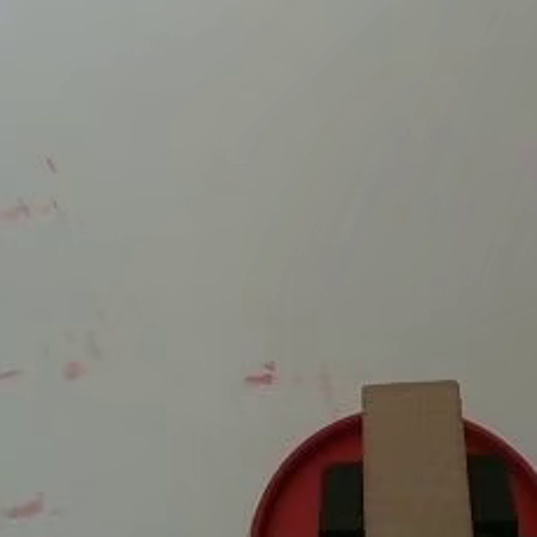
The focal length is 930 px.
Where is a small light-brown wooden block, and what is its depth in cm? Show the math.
Pixel: (420, 535)
Edge pixels: (364, 531), (469, 527)
Size in the image = √((469 - 364)² + (531 - 527)²) = 105 px
True size ≈ 1.7 cm
Depth = focal length · true size / size in the image = 930 · 1.7 / 105 = 15.1 cm
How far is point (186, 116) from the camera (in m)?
0.278
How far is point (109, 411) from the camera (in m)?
0.215
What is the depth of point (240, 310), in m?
0.237
